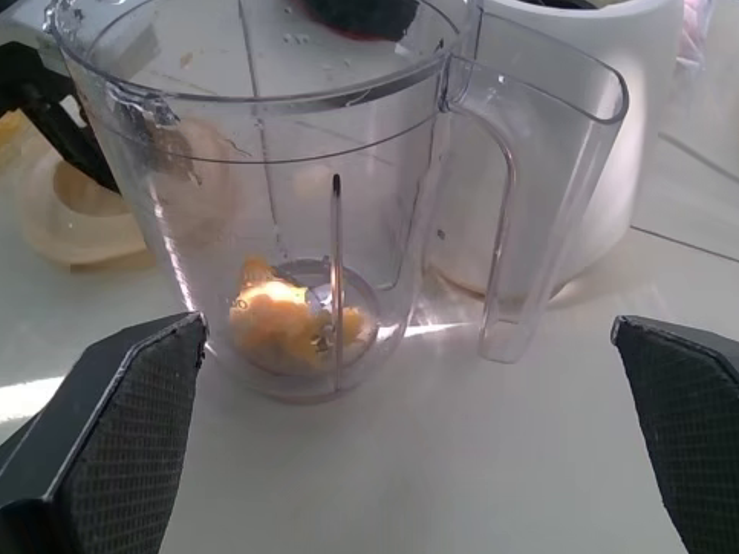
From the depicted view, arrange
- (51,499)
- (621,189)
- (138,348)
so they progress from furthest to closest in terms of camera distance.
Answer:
(621,189) > (138,348) > (51,499)

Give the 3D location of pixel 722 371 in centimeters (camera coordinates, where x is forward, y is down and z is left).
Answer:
(7.4, 1.2, -4.3)

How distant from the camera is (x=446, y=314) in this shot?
328 mm

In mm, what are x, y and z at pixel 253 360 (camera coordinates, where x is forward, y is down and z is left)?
(291, 40, 56)

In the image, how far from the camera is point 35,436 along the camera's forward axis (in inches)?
2.38

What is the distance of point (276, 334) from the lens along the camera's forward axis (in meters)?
0.261

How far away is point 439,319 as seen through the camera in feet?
1.067

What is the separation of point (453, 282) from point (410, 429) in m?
0.090

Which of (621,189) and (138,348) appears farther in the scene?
(621,189)

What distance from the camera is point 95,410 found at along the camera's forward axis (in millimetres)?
64

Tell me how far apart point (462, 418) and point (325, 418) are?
0.065 meters

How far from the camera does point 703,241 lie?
0.364 meters

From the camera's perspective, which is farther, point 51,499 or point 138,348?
point 138,348

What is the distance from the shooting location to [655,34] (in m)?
0.268

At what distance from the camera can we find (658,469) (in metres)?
0.089

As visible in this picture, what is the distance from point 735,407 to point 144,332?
0.244 feet

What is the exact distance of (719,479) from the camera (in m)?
0.072

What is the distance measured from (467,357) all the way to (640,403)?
0.215m

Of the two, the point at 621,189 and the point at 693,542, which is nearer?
the point at 693,542

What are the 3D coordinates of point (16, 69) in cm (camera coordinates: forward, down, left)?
(29.9, -10.5, 17.8)

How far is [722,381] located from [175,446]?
71 mm

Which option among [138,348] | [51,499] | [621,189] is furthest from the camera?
[621,189]
